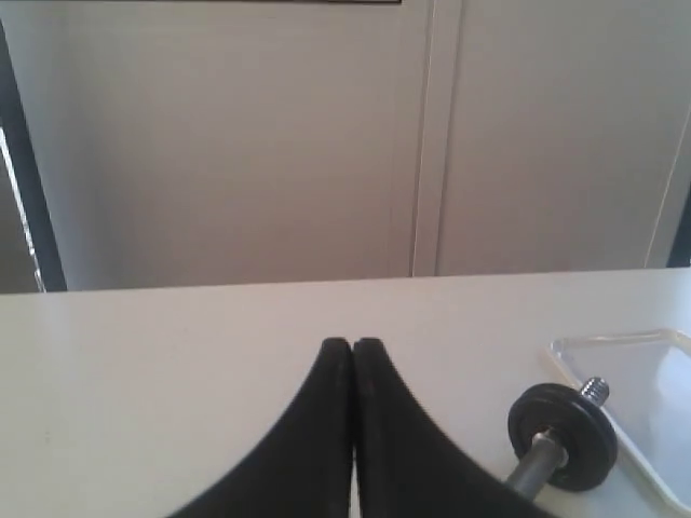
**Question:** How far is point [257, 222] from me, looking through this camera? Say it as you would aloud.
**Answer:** four feet

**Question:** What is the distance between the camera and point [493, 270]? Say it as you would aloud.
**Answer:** four feet

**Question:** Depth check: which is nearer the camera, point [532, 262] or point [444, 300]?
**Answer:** point [444, 300]

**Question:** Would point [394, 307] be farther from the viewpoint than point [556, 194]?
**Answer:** no

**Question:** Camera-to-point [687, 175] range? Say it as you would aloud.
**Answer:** four feet

